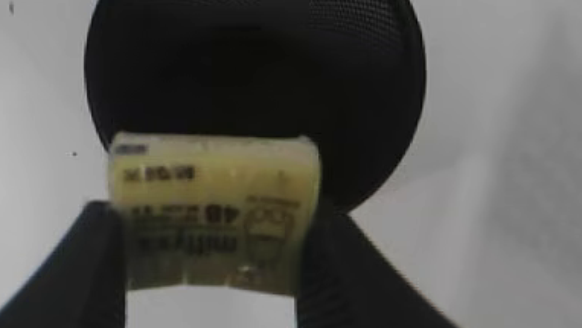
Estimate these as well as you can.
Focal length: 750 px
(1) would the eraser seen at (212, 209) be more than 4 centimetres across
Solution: No
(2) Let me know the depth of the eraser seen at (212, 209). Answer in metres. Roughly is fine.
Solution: 0.11 metres
